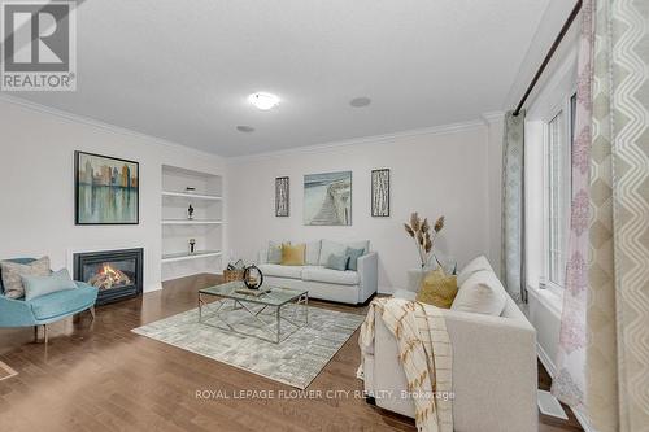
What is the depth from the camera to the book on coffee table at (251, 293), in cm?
308.9
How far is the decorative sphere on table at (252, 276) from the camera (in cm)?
321.9
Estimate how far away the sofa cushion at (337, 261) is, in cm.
418.4
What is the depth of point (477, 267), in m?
2.420
